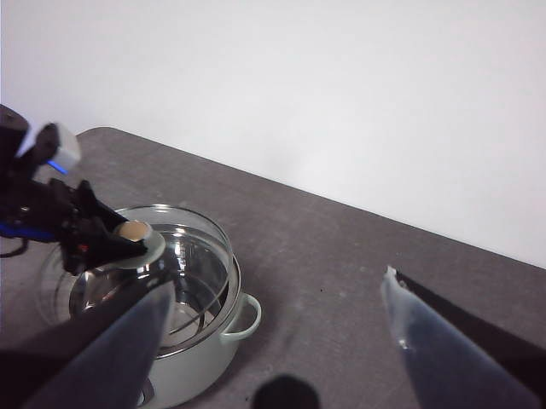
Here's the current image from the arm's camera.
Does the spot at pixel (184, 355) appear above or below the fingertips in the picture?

below

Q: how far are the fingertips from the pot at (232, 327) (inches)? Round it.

15

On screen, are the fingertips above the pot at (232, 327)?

yes

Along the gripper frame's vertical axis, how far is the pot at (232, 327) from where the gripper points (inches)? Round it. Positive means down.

10

